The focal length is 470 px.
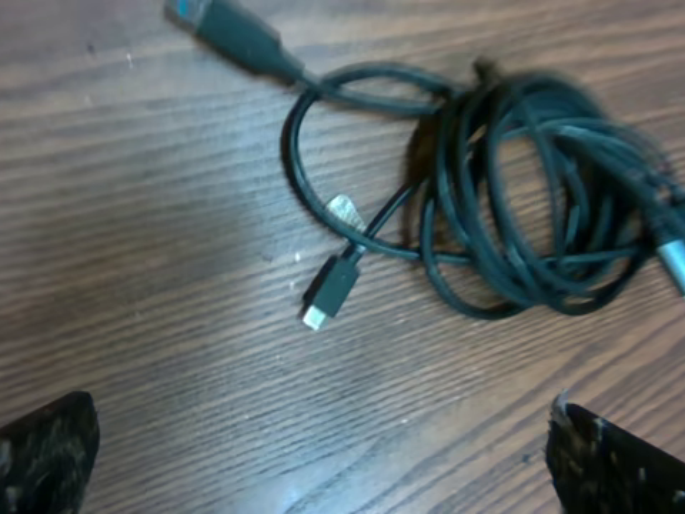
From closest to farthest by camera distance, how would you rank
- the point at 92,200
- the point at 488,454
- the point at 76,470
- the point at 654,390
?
the point at 76,470
the point at 92,200
the point at 488,454
the point at 654,390

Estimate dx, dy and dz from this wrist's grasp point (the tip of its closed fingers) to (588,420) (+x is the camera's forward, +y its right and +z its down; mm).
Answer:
(-11, 48, -5)

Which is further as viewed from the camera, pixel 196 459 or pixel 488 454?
pixel 488 454

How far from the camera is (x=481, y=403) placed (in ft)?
0.651

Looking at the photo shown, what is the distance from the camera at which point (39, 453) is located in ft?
0.246

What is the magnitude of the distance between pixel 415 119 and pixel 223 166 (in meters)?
0.076

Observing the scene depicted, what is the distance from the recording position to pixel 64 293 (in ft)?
0.494

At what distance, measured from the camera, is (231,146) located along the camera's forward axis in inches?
6.41

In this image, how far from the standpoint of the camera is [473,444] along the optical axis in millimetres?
199

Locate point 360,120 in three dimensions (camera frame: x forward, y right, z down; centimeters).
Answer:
(17.6, 0.7, -5.2)

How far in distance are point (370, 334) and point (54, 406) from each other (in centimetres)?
11.9

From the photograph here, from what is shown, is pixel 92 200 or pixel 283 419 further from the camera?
pixel 283 419

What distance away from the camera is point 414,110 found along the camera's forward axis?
17.9cm

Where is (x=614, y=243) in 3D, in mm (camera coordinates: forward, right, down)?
(194, 112, -6)

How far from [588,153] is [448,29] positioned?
0.075m

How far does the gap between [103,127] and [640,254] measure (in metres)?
0.210

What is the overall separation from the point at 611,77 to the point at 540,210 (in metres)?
0.069

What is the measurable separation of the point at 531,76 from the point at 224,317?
5.72 inches

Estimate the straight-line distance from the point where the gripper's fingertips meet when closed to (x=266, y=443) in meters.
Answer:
0.090

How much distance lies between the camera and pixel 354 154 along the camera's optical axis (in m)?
0.176

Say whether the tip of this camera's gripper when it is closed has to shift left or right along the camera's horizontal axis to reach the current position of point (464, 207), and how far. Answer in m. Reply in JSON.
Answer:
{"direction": "right", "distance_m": 0.046}

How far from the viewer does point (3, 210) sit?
0.144 metres

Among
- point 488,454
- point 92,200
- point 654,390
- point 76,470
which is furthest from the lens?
point 654,390

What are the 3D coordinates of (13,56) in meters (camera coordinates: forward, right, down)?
(0.142, -0.104, -0.063)

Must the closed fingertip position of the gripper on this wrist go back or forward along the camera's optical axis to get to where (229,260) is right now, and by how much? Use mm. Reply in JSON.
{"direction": "forward", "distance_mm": 70}

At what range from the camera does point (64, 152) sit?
14.8cm
